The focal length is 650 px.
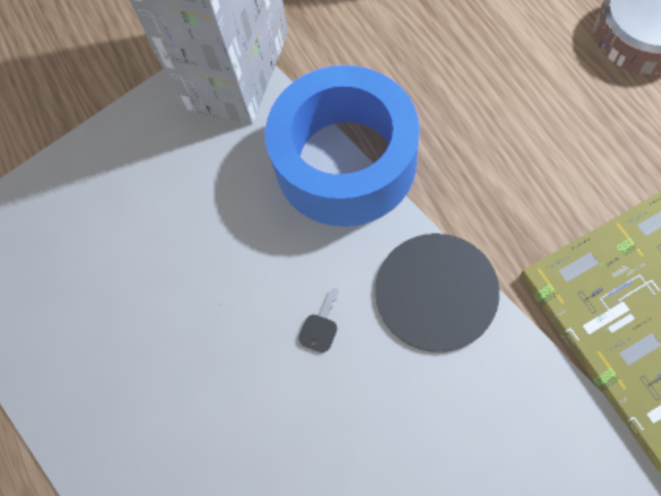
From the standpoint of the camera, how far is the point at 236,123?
1.813 ft

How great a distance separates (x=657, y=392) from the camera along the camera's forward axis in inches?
16.82

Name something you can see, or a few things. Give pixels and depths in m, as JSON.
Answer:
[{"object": "can", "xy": [650, 22], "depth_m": 0.519}, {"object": "coaster", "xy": [436, 292], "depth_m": 0.476}]

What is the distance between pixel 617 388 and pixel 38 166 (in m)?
0.48

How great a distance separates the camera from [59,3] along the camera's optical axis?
24.44 inches

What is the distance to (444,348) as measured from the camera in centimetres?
45.9

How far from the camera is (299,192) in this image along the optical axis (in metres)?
0.48

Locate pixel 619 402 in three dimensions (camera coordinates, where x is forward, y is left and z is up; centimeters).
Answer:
(42.7, -19.7, -10.5)

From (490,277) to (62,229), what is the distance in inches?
13.25

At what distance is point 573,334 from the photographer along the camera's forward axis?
0.45 m

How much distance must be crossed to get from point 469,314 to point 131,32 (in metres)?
0.39

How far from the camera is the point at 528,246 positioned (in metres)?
0.49

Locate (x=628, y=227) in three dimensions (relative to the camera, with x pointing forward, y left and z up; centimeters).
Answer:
(47.6, -22.4, 1.5)

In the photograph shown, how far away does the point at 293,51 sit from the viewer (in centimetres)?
57.9
